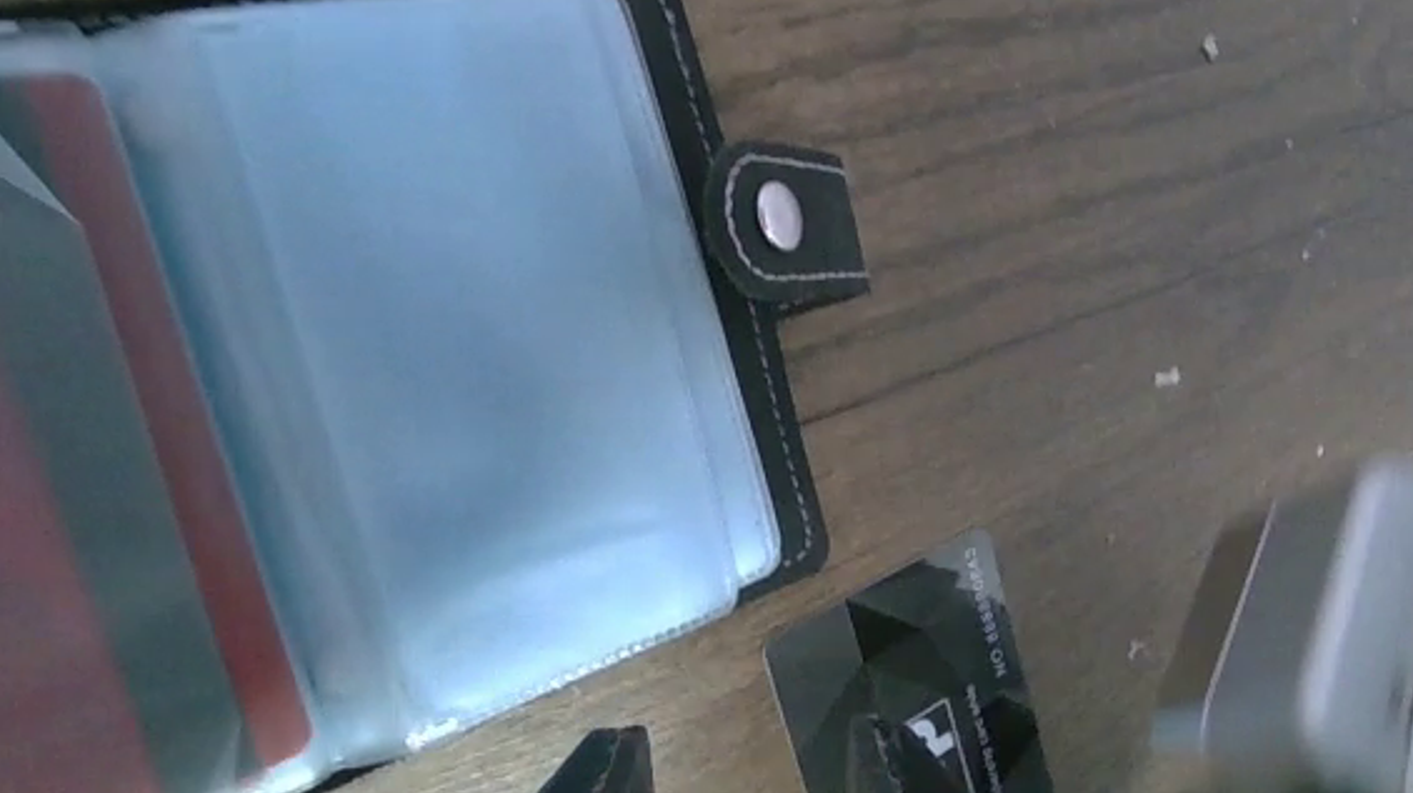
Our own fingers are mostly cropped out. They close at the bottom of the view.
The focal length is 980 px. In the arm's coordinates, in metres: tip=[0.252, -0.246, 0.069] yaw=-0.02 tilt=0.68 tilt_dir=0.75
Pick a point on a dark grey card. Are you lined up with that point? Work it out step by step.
Dark grey card: pixel (916, 654)
Spot straight below the gripper: (572, 677)
Offset right in the image ≈ 0.071 m
Offset up in the image ≈ -0.007 m, after correcting for the viewing angle (in raw pixels, the point is above the landing spot)
Image right, in the arm's axes = (cos(yaw), sin(yaw)) = (cos(-0.02), sin(-0.02)) = (1.000, -0.020)
Image up, in the arm's axes = (-sin(yaw), cos(yaw)) = (0.020, 1.000)
Move = offset right × image right + offset up × image up = 0.071 × (1.000, -0.020) + (-0.007) × (0.020, 1.000) = (0.071, -0.008) m
Goal = tip + move = (0.252, -0.246) + (0.071, -0.008) = (0.323, -0.254) m
Distance to move = √(0.071² + (-0.008)²) = 0.071 m
Lined up (within 0.02 m)? 0.071 ≥ 0.02, so no
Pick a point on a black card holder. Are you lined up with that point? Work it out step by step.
Black card holder: pixel (766, 278)
Spot straight below the gripper: (572, 677)
Offset right in the image ≈ 0.021 m
Offset up in the image ≈ 0.055 m
Image right, in the arm's axes = (cos(yaw), sin(yaw)) = (cos(-0.02), sin(-0.02)) = (1.000, -0.020)
Image up, in the arm's axes = (-sin(yaw), cos(yaw)) = (0.020, 1.000)
Move = offset right × image right + offset up × image up = 0.021 × (1.000, -0.020) + 0.055 × (0.020, 1.000) = (0.022, 0.055) m
Goal = tip + move = (0.252, -0.246) + (0.022, 0.055) = (0.274, -0.191) m
Distance to move = √(0.022² + 0.055²) = 0.059 m
Lined up (within 0.02 m)? 0.059 ≥ 0.02, so no
